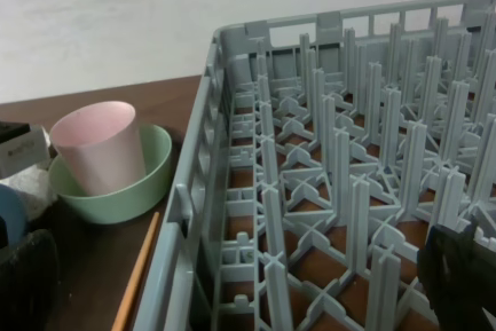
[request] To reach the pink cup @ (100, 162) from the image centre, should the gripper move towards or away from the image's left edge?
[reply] towards
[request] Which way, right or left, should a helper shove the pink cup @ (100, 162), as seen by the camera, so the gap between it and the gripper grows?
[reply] left
